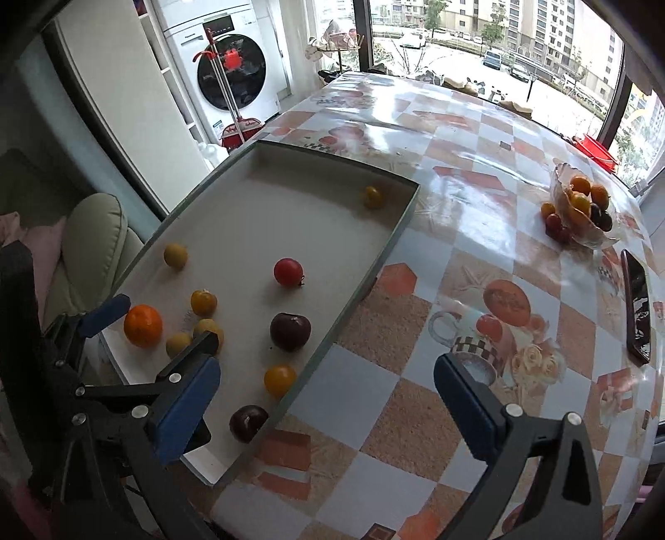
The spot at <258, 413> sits 14.6 cm from the camera.
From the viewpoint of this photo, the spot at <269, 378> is 15.5 cm away.
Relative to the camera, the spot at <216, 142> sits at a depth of 113.0 cm.
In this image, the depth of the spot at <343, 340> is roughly 18.5 cm.
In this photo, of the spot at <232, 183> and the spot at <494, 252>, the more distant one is the spot at <232, 183>.
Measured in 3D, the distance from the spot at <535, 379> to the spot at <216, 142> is 149.9 cm.
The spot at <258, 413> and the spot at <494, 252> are 23.8 cm apart.
